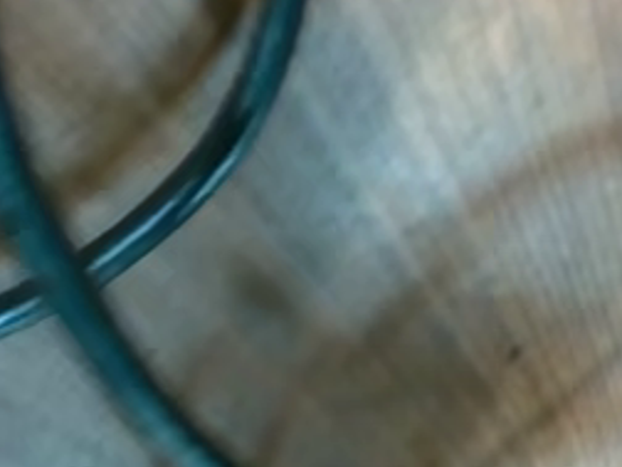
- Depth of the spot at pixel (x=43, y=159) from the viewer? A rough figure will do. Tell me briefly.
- That's 0.10 meters.
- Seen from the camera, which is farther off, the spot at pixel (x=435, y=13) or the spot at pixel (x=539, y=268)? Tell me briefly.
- The spot at pixel (x=539, y=268) is the more distant one.
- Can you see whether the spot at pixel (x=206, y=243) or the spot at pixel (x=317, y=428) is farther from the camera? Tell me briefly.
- I think the spot at pixel (x=317, y=428).
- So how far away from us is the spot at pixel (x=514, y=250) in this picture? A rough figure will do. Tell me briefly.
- Estimated at 0.15 meters.
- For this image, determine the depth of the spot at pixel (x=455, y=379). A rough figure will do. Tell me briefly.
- 0.17 meters.
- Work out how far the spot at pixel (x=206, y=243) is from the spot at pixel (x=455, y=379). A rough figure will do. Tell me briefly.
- Roughly 0.07 meters.
